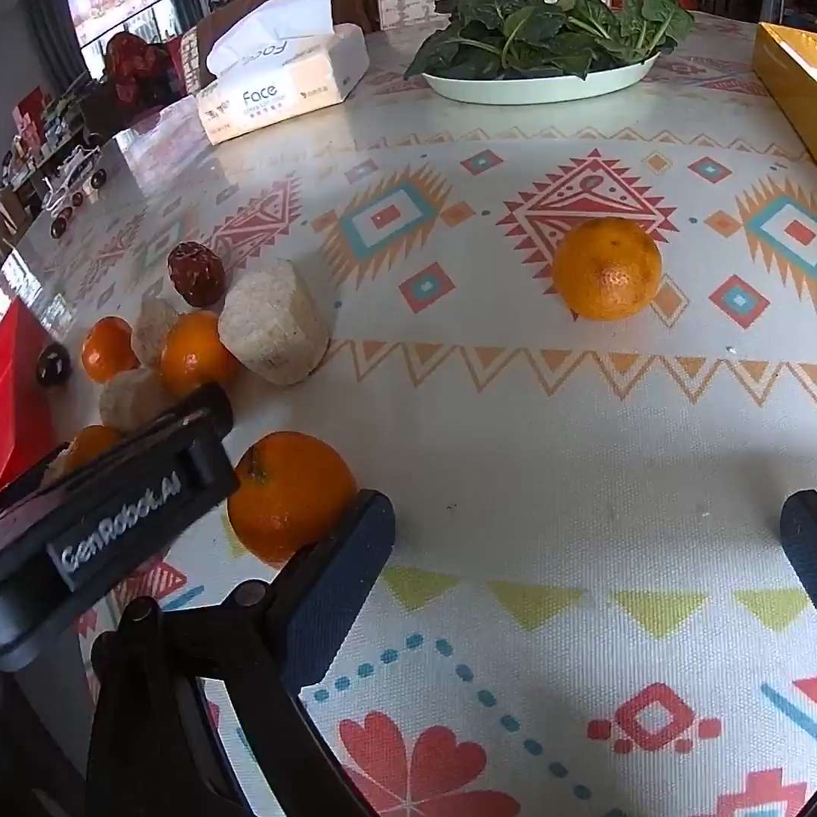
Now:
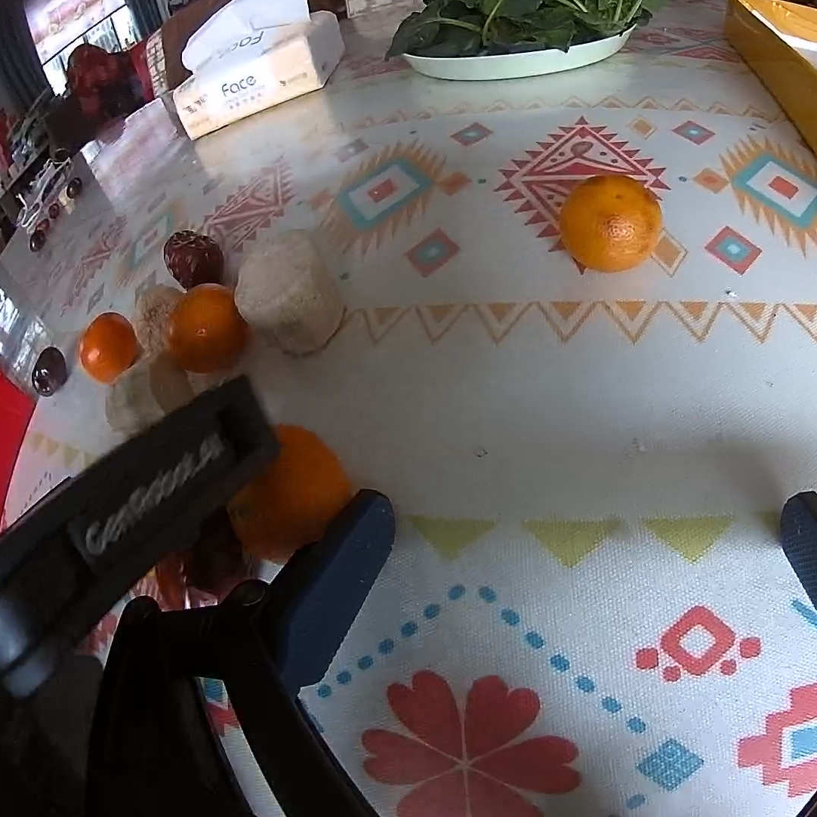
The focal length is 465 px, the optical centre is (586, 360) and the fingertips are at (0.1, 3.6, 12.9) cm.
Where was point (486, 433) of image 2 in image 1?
[458, 485]
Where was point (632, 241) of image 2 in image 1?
[626, 291]
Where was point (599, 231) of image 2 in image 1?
[591, 279]
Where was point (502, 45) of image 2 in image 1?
[519, 70]
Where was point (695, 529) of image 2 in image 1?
[663, 605]
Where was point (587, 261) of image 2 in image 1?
[579, 309]
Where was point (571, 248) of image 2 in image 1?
[564, 294]
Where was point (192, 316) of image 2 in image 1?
[179, 341]
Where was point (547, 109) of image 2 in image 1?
[561, 138]
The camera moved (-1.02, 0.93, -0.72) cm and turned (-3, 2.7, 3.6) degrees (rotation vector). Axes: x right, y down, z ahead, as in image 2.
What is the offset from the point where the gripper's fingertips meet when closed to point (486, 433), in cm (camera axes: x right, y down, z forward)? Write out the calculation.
Same point in image 1: (458, 485)
Lens distortion: too large to triangulate
Estimated depth ≈ 12.7 cm
Right of the camera = (x − centre x) × depth ÷ focal length = (486 − 586) × 12.7 ÷ 465 = -2.7 cm
Down from the camera = (y − centre y) × depth ÷ focal length = (433 − 360) × 12.7 ÷ 465 = 2.0 cm
Offset = (right, down, depth) − fingertips = (-2.7, 2.0, 12.7) − (0.1, 3.6, 12.9) = (-2.8, -1.6, -0.2) cm
Would closing now pinch that exact spot? maybe
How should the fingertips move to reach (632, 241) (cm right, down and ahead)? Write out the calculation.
Same point in image 1: (626, 291)
Lens distortion: small
With the camera's turn undone = (626, 291) rotated by (3, -2.7, -3.6) degrees = (599, 264)
Disparity in x = 599 − 632 = -33 px
Pixels from centre = 599 − 586 = 13 px
Depth = (focal length × move right − pixels from centre × move ahead) ÷ disparity = (465 × (-1.02) − 13 × (-0.72)) ÷ (-33) = (-474.3 − (-9.36)) ÷ (-33) = -464.94 ÷ (-33) = 14.1 cm
Right of the camera = (x − centre x) × depth ÷ focal length = (632 − 586) × 14.1 ÷ 465 = 1.4 cm
Down from the camera = (y − centre y) × depth ÷ focal length = (241 − 360) × 14.1 ÷ 465 = -3.6 cm
Offset = (right, down, depth) − fingertips = (1.4, -3.6, 14.1) − (0.1, 3.6, 12.9) = (1.3, -7.2, 1.2) cm
Would closing now pinch that exact spot? no
